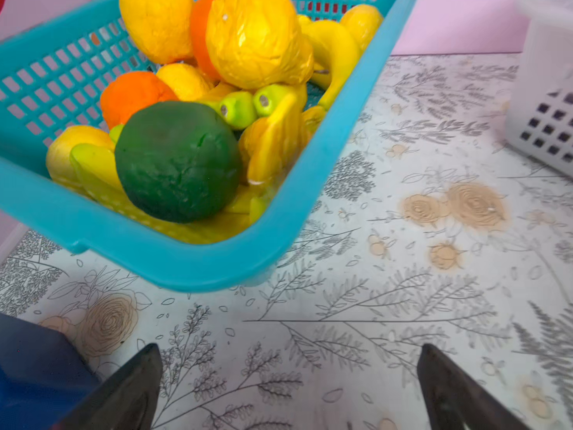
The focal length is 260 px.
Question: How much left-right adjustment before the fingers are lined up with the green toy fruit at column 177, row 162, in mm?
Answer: My estimate is 54 mm to the left.

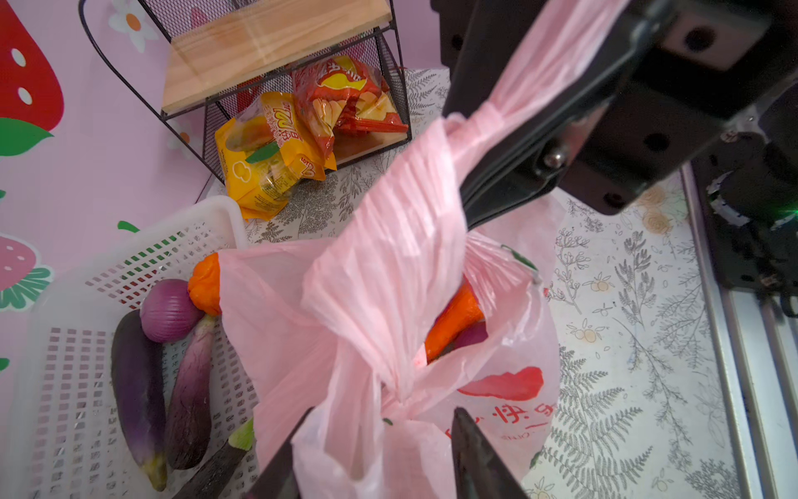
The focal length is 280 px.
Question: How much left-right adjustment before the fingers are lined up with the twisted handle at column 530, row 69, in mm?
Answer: My estimate is 34 mm to the right.

